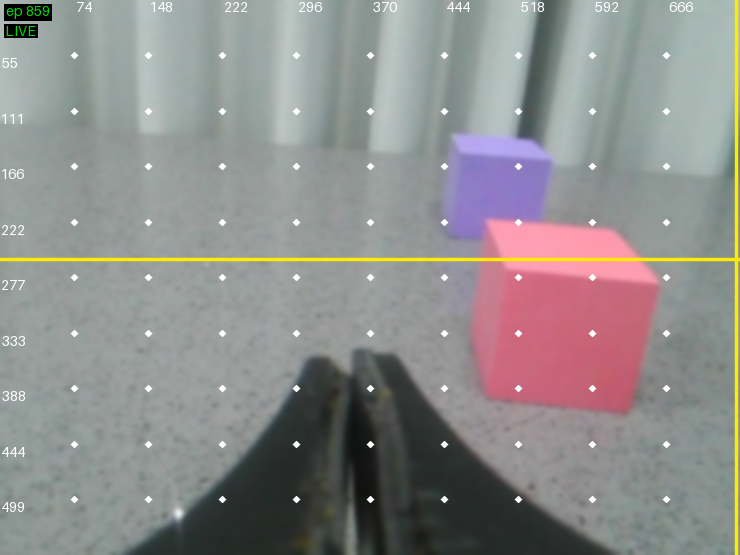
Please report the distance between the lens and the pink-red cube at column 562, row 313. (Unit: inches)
11.2 inches
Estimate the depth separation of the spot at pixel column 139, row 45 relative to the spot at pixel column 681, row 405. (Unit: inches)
13.3 inches
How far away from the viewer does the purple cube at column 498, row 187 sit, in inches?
18.5 inches
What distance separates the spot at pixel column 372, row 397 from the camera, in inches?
4.1 inches
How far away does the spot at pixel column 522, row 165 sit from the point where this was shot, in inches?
18.3 inches
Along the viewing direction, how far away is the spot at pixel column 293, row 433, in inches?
3.6 inches
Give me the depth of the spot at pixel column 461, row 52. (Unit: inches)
26.9 inches
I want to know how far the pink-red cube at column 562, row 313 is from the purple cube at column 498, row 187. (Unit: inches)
7.9 inches
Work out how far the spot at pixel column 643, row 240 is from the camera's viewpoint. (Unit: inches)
20.1 inches
